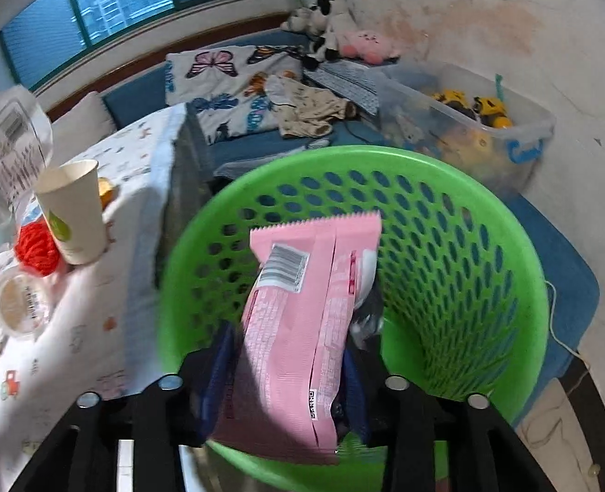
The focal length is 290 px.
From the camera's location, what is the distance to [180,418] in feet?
0.21

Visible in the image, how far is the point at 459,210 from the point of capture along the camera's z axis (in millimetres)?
223

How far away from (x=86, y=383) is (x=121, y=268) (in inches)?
4.14

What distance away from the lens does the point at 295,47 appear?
41.56 inches

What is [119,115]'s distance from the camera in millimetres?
1012

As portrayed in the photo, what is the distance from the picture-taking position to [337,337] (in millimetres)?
105

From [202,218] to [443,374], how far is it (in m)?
0.28

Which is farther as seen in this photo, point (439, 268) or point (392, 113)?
point (392, 113)

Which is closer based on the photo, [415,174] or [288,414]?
[288,414]

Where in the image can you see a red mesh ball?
(36, 244)

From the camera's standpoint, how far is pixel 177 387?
69mm

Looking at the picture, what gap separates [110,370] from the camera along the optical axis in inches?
5.84

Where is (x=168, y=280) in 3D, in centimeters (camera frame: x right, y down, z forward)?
(-9.5, 2.4, 18.6)

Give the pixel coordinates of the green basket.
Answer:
(488, 244)

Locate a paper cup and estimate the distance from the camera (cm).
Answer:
[71, 212], 18.5 cm

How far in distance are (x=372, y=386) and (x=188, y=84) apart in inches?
48.92

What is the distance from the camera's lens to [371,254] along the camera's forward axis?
0.14 m

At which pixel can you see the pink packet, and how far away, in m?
[303, 327], 0.109 m

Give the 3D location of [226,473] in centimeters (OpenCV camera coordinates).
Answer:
(-4.1, 13.0, 12.0)

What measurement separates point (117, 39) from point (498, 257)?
2.16m

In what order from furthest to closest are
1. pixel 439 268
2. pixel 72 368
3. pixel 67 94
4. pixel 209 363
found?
pixel 67 94
pixel 439 268
pixel 72 368
pixel 209 363

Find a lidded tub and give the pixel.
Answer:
(18, 302)
